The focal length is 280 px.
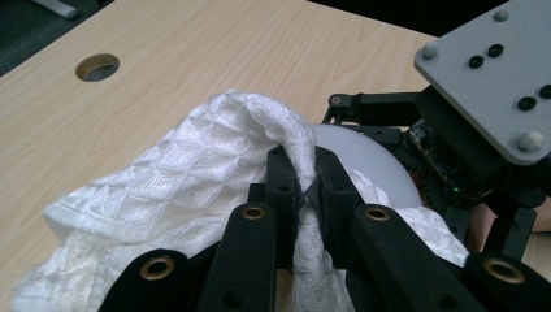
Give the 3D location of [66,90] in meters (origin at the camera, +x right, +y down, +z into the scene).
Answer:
(-0.231, -0.073, 0.309)

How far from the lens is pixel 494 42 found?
98mm

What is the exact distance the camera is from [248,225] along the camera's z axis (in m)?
0.068

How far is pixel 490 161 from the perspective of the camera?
0.100 meters

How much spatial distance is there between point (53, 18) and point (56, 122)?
5.260 feet

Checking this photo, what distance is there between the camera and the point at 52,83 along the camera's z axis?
0.314 meters

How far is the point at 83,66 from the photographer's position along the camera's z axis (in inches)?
13.31

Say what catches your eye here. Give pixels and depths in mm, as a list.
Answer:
- rounded cup [373,161]: 119 mm

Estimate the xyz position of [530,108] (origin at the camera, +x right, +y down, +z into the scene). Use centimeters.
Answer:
(7.9, -1.5, 8.6)

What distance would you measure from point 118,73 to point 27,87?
96 millimetres

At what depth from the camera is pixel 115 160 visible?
0.261m

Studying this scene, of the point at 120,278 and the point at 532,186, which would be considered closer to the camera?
the point at 120,278

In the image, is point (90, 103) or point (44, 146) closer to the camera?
point (44, 146)

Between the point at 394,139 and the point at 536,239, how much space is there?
181 millimetres

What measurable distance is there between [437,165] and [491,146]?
0.040m

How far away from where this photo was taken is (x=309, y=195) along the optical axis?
0.089 meters

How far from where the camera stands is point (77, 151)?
0.266 metres

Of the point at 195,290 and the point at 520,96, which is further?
the point at 520,96
